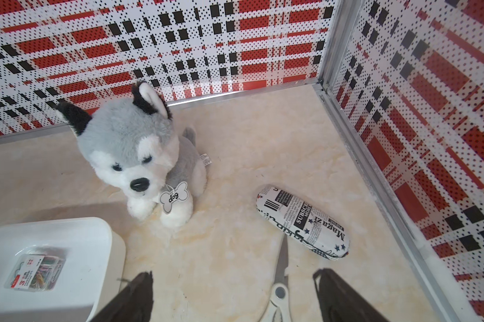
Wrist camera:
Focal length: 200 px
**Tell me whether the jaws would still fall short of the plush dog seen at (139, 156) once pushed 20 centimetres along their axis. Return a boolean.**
false

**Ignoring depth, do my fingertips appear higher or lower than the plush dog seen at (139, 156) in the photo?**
lower

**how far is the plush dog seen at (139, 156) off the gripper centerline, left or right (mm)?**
left by 110

